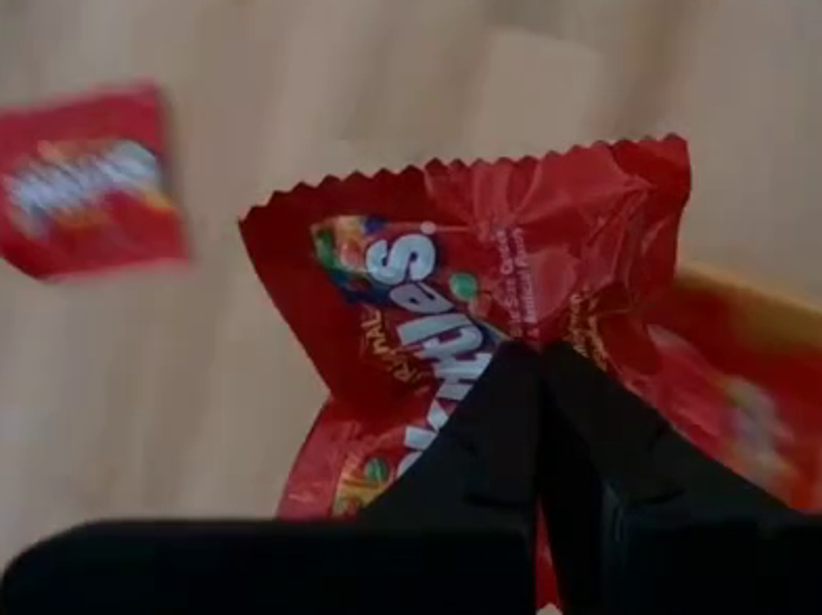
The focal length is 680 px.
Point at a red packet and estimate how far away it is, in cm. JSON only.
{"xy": [67, 157], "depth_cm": 24.9}
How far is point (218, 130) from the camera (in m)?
0.247
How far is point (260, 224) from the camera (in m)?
0.104
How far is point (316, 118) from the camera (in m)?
0.241
